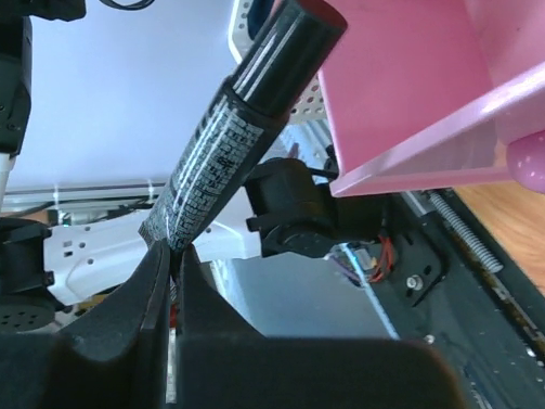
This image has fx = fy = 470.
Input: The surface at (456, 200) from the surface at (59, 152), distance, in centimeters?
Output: 55.7 centimeters
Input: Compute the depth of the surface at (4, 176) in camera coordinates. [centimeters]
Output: 26.8 centimeters
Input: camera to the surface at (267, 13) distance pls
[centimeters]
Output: 60.0 centimeters
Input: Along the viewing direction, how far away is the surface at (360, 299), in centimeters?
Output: 55.6 centimeters
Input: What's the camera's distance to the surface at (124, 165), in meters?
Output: 0.751 meters
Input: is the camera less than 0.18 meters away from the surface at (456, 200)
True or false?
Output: false
